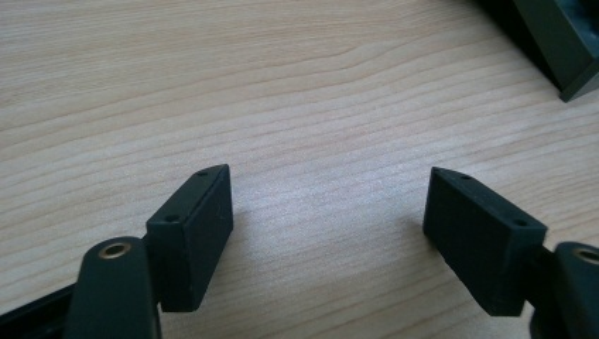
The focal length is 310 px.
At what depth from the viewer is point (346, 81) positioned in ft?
0.47

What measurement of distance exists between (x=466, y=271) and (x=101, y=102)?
0.15 m

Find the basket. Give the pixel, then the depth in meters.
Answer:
[558, 43], 0.135 meters

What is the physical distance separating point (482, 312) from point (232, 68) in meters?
0.14

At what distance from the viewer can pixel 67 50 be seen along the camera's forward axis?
15.0 cm

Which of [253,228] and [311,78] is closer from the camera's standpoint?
[253,228]

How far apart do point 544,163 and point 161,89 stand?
0.17 metres

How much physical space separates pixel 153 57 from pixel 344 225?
0.12 metres

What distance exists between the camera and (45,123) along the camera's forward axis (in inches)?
5.09

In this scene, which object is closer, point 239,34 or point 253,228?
point 253,228

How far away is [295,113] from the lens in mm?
135

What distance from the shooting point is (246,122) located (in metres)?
0.13

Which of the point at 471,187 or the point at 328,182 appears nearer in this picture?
the point at 471,187

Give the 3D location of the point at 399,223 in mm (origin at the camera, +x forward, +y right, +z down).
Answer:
(112, 36, 20)

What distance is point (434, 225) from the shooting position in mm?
91

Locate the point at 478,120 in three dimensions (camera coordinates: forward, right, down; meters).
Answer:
(0.135, 0.079, -0.022)

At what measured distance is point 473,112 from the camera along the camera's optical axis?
13.7 cm

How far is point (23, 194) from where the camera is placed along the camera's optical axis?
0.375ft
